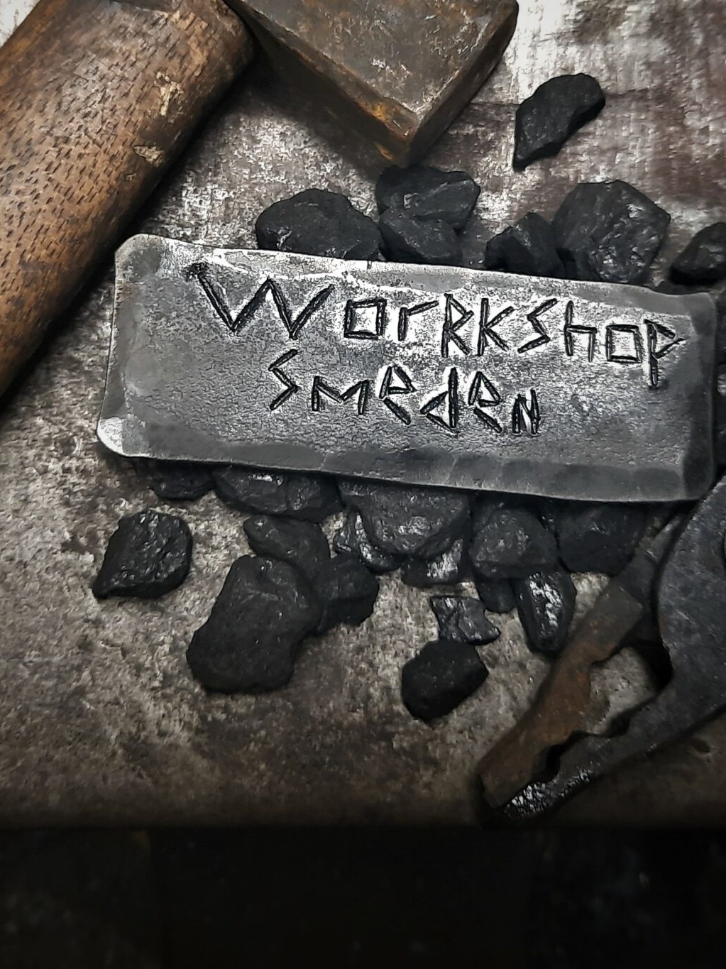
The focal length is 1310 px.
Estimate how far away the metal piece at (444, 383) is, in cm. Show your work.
Endpoints: (113, 344), (713, 403)
True size ≈ 11.4 cm
Size in the image = √((713 − 113)² + (403 − 344)²) = 603 px
Distance from the camera = focal length × true size / size in the image = 1310 × 11.4 / 603 = 24.8 cm
